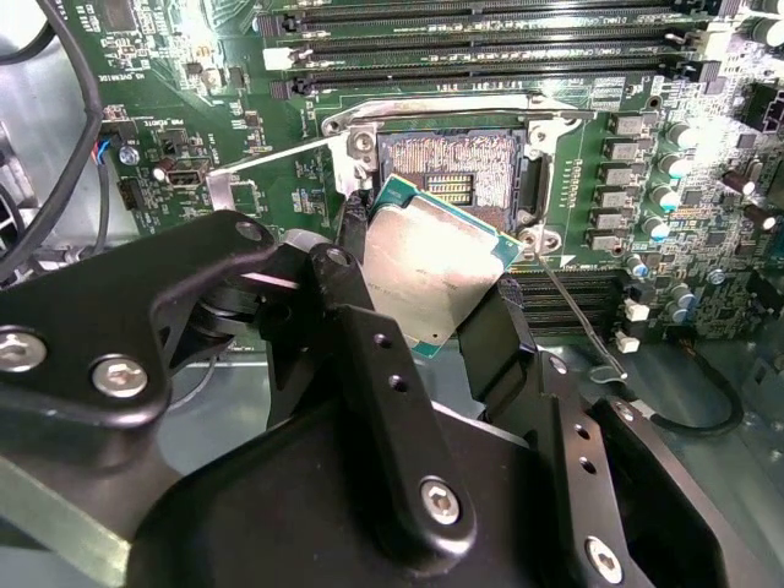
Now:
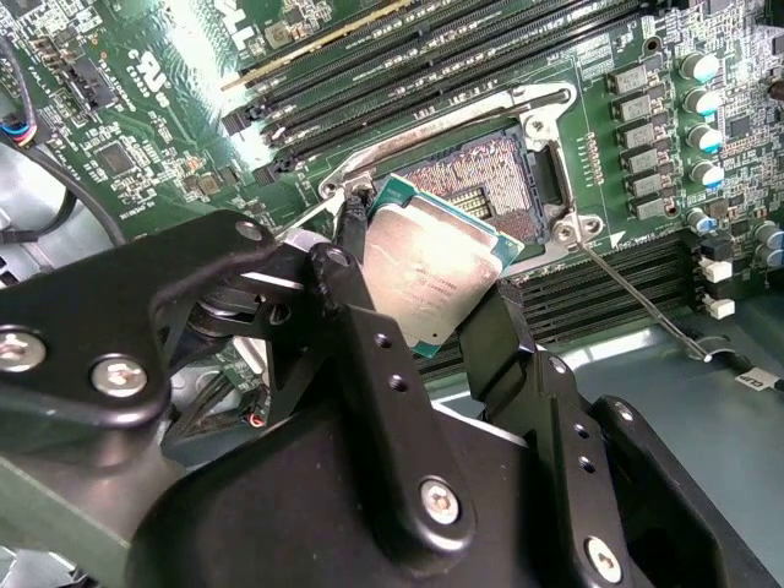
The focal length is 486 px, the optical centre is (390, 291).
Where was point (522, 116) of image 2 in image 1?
[531, 124]
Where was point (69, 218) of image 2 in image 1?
[35, 57]
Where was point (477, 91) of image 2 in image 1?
[500, 85]
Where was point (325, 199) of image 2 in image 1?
[325, 135]
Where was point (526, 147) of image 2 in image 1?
[523, 152]
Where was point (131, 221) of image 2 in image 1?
[111, 86]
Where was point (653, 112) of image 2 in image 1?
[635, 160]
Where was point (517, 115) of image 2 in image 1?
[527, 121]
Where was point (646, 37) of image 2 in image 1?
[652, 94]
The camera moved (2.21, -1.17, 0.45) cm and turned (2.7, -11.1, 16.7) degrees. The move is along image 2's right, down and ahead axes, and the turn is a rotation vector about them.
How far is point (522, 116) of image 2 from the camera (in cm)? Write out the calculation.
Same point in image 1: (531, 124)
Lens distortion: small
Corrected for the turn = (531, 124) rotated by (-2.7, 11.1, -16.7) degrees = (580, 90)
Parallax in x = 580 - 522 = 58 px
Pixels from centre = 580 - 390 = 190 px
Depth = (focal length × move right - pixels from centre × move ahead) / parallax = (486 × 2.21 - 190 × 0.45) / 58 = (1074.06 - 85.5) / 58 = 988.56 / 58 = 17.0 cm
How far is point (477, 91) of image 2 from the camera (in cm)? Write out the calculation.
Same point in image 1: (500, 85)
Lens distortion: small
Corrected for the turn = (500, 85) rotated by (-2.7, 11.1, -16.7) degrees = (535, 64)
Parallax in x = 535 - 477 = 58 px
Pixels from centre = 535 - 390 = 145 px
Depth = (focal length × move right - pixels from centre × move ahead) / parallax = (486 × 2.21 - 145 × 0.45) / 58 = (1074.06 - 65.25) / 58 = 1008.81 / 58 = 17.4 cm
